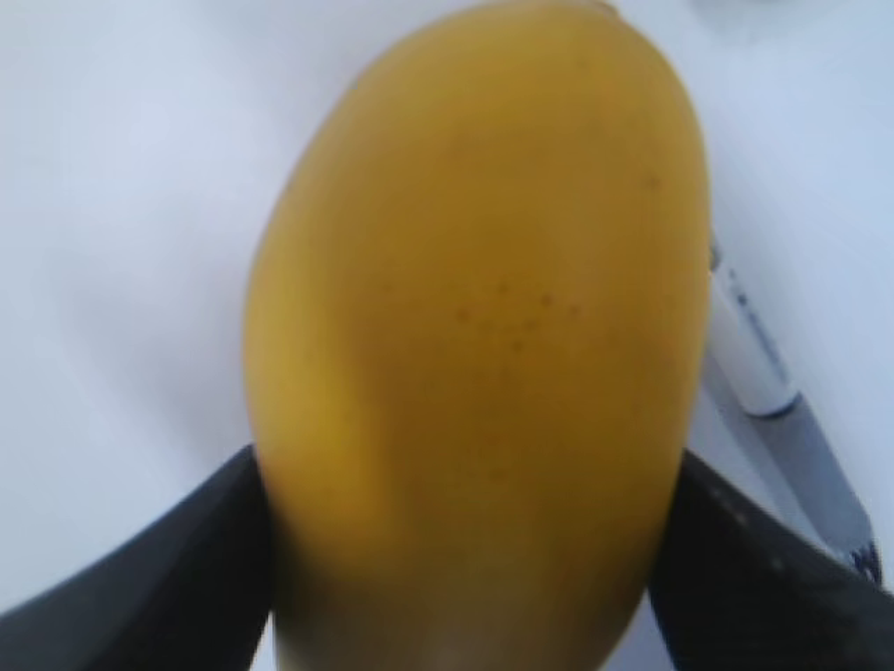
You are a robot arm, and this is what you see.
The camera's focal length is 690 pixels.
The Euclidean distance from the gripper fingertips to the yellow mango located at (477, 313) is 2.2 in.
